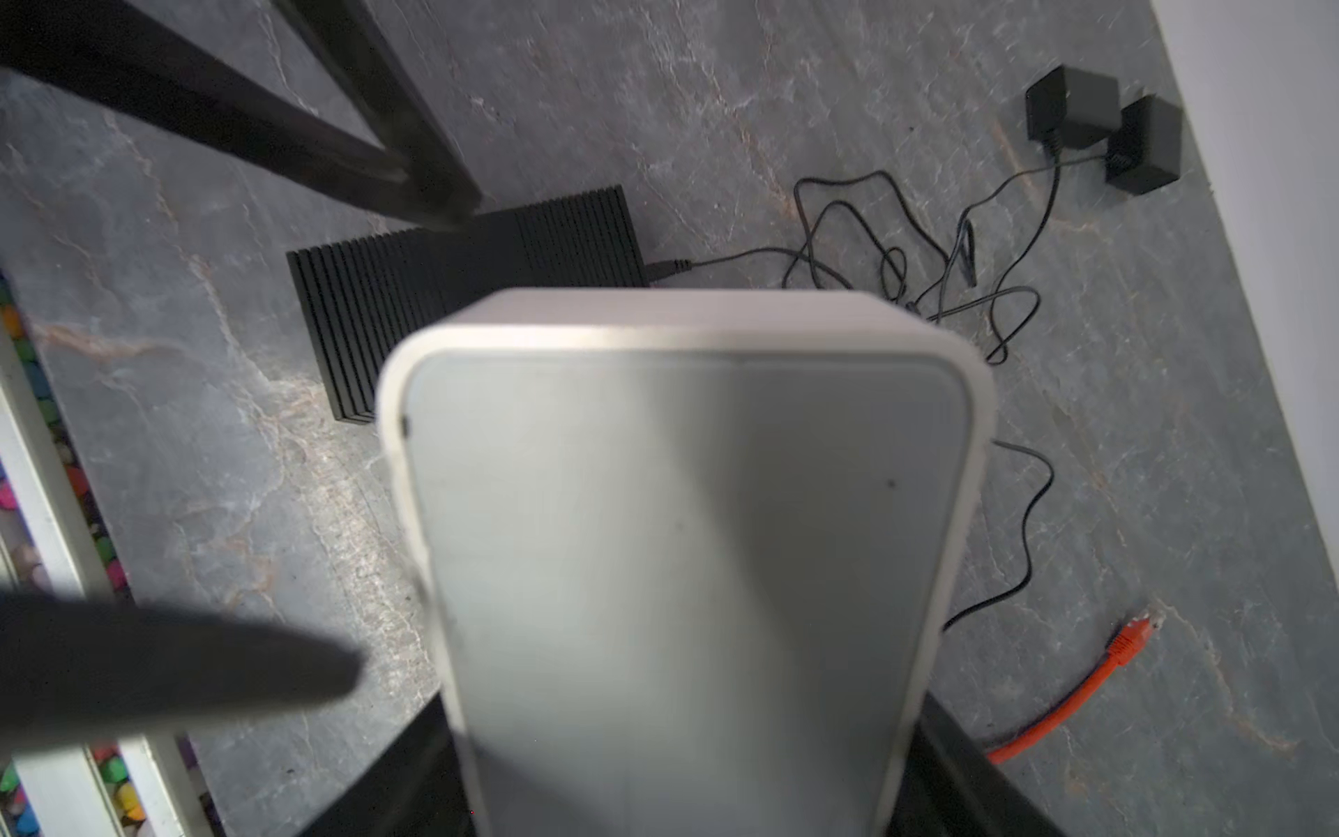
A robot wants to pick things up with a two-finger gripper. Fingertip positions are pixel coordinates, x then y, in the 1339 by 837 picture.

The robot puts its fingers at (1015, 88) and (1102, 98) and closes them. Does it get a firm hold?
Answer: Yes

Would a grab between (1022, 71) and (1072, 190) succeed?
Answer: Yes

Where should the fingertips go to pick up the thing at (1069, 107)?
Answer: [[1029, 68], [1087, 167]]

